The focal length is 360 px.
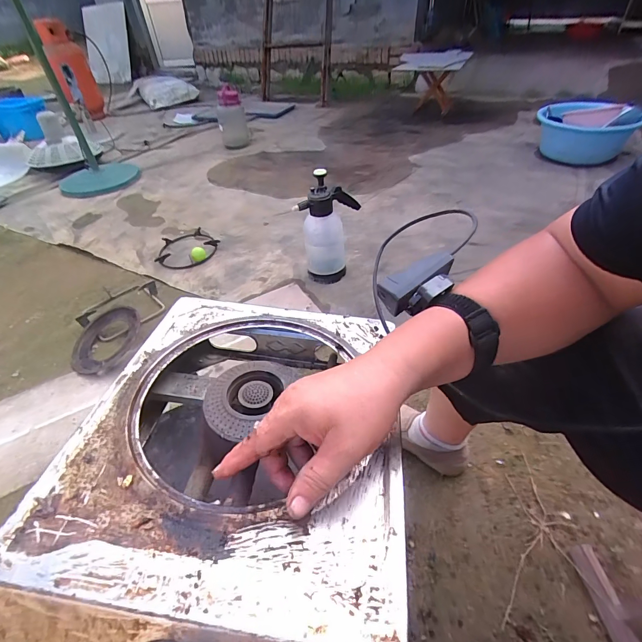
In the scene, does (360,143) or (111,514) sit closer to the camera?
(111,514)

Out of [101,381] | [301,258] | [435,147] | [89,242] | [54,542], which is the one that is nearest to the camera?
[54,542]

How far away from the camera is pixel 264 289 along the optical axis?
1175mm

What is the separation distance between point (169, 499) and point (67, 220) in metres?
1.792

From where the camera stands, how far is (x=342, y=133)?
6.485ft

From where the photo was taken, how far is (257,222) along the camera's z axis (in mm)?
1485

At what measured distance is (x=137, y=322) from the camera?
3.347 feet

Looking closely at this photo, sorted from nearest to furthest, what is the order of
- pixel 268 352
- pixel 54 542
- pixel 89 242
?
pixel 54 542 < pixel 268 352 < pixel 89 242

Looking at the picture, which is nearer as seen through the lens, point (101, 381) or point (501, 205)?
point (101, 381)

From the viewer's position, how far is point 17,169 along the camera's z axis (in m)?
2.132

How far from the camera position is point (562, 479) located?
0.693 metres

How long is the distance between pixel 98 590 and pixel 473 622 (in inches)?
22.52

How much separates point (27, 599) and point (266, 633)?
0.156m

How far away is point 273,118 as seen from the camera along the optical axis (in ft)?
7.789

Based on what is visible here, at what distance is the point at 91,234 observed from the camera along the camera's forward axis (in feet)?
4.929

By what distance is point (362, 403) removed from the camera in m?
0.252

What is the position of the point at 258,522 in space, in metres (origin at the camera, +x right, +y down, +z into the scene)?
(-0.046, 0.149, 0.263)

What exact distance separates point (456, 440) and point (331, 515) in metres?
0.452

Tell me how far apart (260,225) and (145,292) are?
524 millimetres

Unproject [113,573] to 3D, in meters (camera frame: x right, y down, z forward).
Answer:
(-0.137, 0.167, 0.236)

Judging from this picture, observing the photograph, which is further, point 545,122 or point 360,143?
point 360,143

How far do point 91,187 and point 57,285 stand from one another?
84.4 centimetres

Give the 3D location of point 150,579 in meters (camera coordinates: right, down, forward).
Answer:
(-0.112, 0.170, 0.235)
